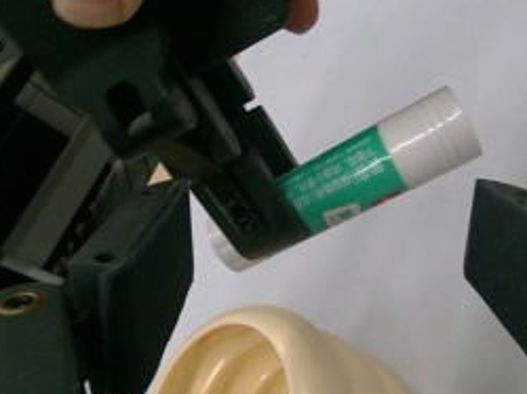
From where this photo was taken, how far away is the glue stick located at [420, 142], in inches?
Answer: 5.7 inches.
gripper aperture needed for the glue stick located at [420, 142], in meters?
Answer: 0.023 meters.
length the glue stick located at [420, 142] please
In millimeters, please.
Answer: 62 millimeters.
